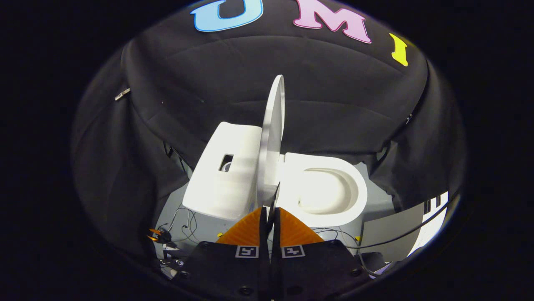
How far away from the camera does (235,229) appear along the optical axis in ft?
0.310

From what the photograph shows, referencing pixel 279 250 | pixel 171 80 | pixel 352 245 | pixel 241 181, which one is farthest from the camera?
pixel 352 245

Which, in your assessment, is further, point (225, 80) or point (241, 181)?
point (225, 80)

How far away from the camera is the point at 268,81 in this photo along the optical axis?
1.739 feet

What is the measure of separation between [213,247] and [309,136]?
33.65 inches

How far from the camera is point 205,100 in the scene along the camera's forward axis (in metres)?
0.602

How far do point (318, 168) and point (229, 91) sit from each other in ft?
1.935

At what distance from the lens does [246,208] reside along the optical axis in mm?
337

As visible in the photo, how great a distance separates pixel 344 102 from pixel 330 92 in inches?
4.50

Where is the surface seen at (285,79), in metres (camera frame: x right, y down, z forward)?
(0.068, -0.387, 0.517)

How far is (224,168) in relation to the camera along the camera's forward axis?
0.414 meters

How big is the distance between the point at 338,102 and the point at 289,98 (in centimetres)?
26.1

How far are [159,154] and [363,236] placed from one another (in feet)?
5.644

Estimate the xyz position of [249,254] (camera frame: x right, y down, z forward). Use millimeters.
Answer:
(-13, 67, 61)

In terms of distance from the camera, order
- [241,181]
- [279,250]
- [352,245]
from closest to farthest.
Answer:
[279,250] → [241,181] → [352,245]

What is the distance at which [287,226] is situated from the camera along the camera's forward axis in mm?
101

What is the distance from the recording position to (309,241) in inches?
3.05

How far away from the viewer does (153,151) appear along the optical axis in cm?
74.0

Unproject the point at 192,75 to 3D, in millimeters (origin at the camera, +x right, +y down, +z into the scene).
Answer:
(-368, -437, 459)

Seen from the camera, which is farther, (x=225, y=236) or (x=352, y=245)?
(x=352, y=245)

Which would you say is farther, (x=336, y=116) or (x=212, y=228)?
(x=212, y=228)

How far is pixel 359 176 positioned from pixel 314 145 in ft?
1.390

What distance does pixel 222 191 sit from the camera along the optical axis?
35.6 centimetres
